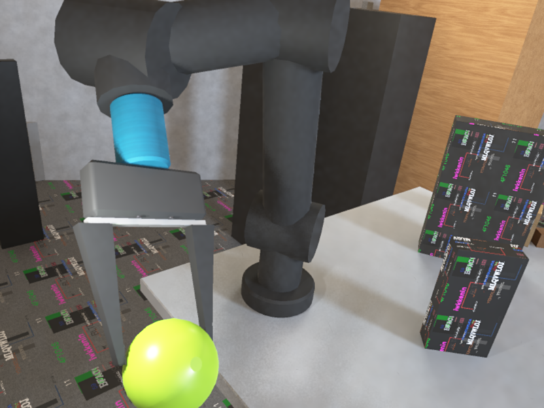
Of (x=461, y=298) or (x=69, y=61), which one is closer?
(x=69, y=61)

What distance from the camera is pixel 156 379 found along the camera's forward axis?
1.103 ft

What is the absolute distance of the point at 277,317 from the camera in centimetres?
71.2

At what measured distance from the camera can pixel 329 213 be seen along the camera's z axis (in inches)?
88.69

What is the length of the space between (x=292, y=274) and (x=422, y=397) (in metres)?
0.258

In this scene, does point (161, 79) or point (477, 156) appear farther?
point (477, 156)

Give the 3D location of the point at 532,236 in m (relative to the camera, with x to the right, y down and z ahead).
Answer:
(0.611, 0.077, 1.014)

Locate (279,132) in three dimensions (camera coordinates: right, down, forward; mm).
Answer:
(10, -93, 558)

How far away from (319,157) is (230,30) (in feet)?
5.886

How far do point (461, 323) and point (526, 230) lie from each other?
0.325 meters

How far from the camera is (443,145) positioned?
6.430 ft

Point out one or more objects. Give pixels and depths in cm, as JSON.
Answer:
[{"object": "box", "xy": [472, 296], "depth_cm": 63.5}]

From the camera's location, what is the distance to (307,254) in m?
0.662

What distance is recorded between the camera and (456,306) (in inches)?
25.41

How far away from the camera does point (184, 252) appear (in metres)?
2.359

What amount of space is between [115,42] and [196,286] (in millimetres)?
248

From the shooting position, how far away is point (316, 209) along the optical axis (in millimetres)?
666

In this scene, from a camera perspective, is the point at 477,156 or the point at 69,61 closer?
the point at 69,61
